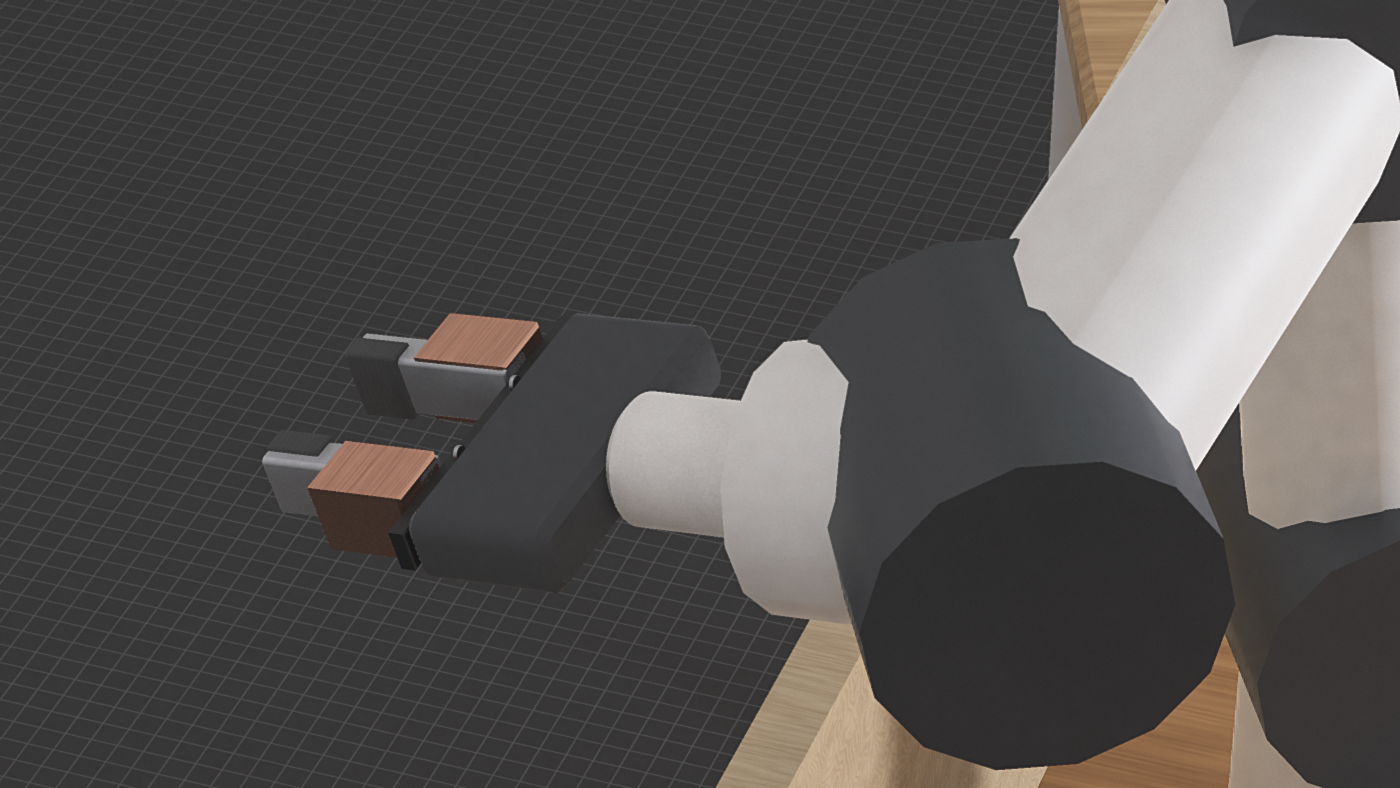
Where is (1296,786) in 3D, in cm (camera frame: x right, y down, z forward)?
(19.3, 12.7, 176.9)

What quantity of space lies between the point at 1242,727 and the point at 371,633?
1.49 m

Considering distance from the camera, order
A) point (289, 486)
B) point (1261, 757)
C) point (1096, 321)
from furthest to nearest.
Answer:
point (1261, 757)
point (289, 486)
point (1096, 321)

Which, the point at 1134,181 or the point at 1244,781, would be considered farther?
the point at 1244,781

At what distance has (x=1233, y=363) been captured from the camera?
1547mm

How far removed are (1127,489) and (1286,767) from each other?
319 mm

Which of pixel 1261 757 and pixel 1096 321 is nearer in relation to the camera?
pixel 1096 321

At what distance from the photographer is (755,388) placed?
1549 mm

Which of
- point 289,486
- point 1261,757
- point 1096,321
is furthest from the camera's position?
point 1261,757

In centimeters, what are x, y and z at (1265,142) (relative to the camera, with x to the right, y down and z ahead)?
(16.1, -7.2, 155.9)

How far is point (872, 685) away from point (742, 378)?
1.96 metres

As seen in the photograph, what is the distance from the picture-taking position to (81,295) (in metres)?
3.52

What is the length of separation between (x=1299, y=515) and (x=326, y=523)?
31.1 centimetres

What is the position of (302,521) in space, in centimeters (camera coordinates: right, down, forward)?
(-24.1, 7.7, 331.6)

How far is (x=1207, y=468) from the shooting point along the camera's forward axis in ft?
5.81

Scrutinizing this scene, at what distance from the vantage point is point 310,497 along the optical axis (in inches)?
64.50

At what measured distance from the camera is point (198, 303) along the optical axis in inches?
138.40

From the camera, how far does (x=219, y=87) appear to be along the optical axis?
12.273 feet

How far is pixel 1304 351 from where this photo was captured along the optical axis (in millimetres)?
1671

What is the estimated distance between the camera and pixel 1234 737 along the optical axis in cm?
180.5

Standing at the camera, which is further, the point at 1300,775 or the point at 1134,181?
the point at 1300,775

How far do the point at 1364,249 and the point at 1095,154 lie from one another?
11.8 cm

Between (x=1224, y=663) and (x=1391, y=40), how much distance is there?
0.50 metres
